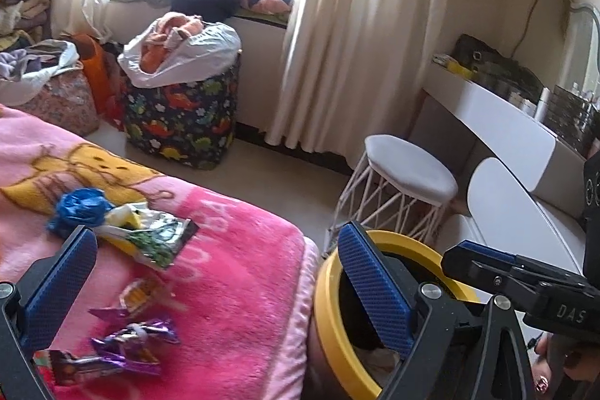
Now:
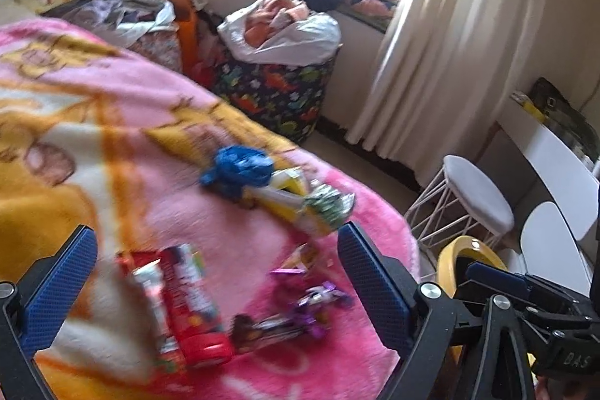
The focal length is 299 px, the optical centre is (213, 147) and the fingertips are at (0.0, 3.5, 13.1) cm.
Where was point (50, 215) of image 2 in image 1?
out of view
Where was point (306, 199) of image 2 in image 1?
[130, 234]
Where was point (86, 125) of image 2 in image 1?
out of view
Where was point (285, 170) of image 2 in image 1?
[128, 204]
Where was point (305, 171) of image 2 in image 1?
[156, 200]
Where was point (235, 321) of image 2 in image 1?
[51, 357]
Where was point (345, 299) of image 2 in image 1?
[167, 334]
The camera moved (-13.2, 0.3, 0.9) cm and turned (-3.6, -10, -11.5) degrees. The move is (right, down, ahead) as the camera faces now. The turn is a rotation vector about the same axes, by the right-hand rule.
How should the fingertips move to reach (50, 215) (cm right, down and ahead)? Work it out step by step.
In image 1: out of view, so can't triangulate
Estimated depth ~ 20.8 cm
Right of the camera ~ -13.1 cm
Down from the camera ~ 5.4 cm
Offset = (right, down, depth) - fingertips = (-13.1, 5.4, 20.8) - (0.0, 3.5, 13.1) = (-13.1, 1.9, 7.7) cm
Between the fingers? no
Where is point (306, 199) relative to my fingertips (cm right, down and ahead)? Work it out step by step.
In image 1: (130, 234)
Lens distortion: too large to triangulate
Estimated depth ~ 26.6 cm
Right of the camera ~ 8.7 cm
Down from the camera ~ 4.8 cm
Offset = (right, down, depth) - fingertips = (8.7, 4.8, 26.6) - (0.0, 3.5, 13.1) = (8.7, 1.3, 13.5) cm
Between the fingers? no
